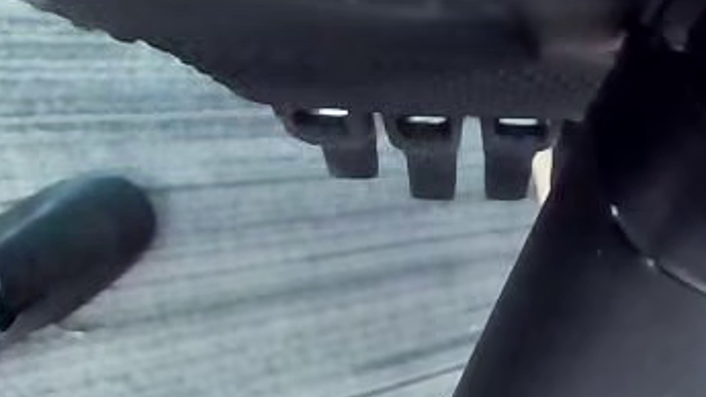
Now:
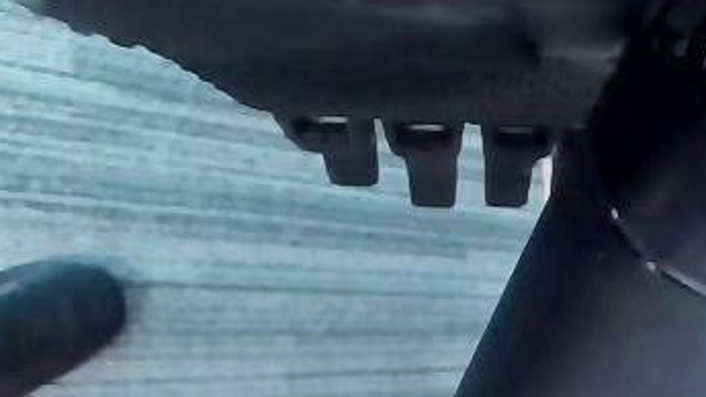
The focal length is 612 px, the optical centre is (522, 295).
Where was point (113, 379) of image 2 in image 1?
[160, 278]
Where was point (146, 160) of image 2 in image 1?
[134, 70]
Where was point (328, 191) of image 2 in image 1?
hidden
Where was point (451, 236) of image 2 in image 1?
hidden
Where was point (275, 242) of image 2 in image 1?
[272, 135]
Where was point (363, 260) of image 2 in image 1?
hidden
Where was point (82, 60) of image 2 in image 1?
out of view
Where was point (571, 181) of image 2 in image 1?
on the gripper
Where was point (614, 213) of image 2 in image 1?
on the gripper
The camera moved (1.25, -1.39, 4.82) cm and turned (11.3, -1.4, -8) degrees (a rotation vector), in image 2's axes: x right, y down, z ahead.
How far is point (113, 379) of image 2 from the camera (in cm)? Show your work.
In image 1: (160, 278)
Lens distortion: small
Without the rotation = (160, 278) rotated by (-11.3, 1.4, 8) degrees = (175, 349)
Disparity in x = 175 − 113 = 62 px
Pixels from centre = 175 − 522 = -347 px
Depth = (focal length × move right − pixels from centre × move ahead) ÷ disparity = (612 × 1.25 − (-347) × 4.82) ÷ 62 = (765 − (-1672.54)) ÷ 62 = 2437.54 ÷ 62 = 39.3 cm
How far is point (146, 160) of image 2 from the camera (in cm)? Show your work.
In image 1: (134, 70)
Lens distortion: small
Without the rotation = (134, 70) rotated by (-11.3, 1.4, 8) degrees = (200, 155)
Disparity in x = 200 − 146 = 54 px
Pixels from centre = 200 − 522 = -322 px
Depth = (focal length × move right − pixels from centre × move ahead) ÷ disparity = (612 × 1.25 − (-322) × 4.82) ÷ 54 = (765 − (-1552.04)) ÷ 54 = 2317.04 ÷ 54 = 42.9 cm
